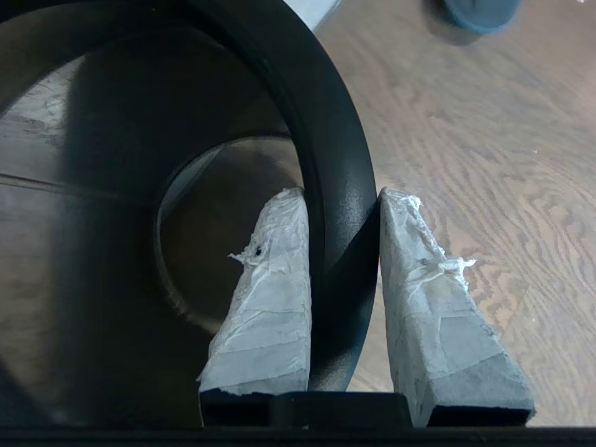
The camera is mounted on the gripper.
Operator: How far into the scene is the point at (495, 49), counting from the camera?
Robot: 0.547m
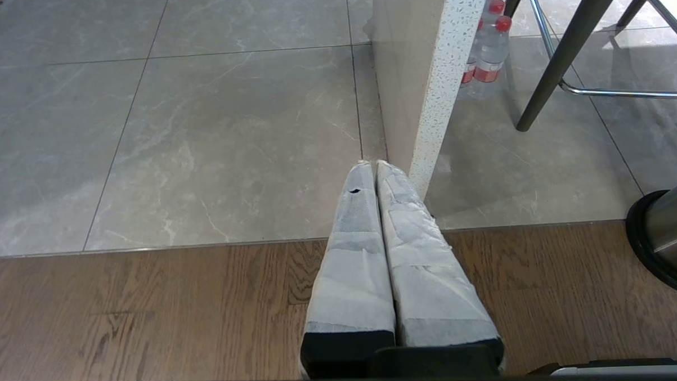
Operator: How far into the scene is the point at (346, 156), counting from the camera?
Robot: 0.889m
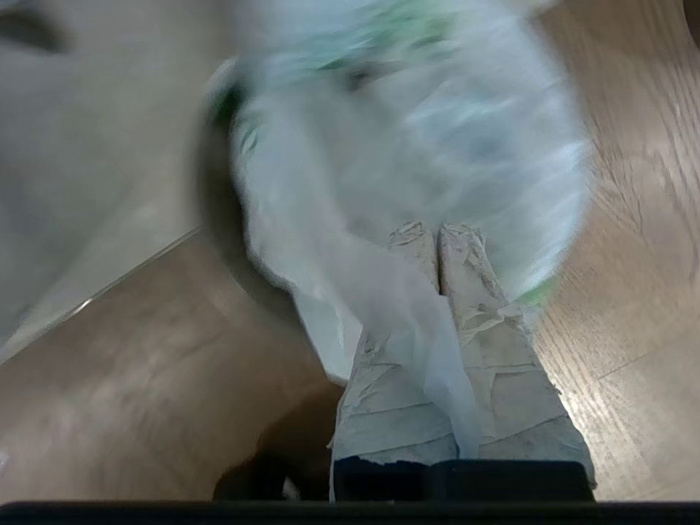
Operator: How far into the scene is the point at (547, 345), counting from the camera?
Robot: 0.592m
